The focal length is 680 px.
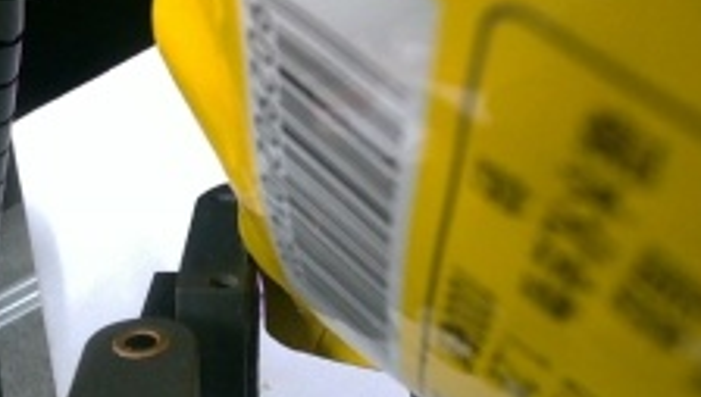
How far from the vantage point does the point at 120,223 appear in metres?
0.31

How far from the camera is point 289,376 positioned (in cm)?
23.3

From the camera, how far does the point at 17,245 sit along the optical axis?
1266 mm

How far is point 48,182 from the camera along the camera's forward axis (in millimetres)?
341

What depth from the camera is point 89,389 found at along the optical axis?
65 mm

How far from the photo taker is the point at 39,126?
377 mm

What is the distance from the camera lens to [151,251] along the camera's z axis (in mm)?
289

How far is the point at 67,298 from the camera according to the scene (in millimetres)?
283
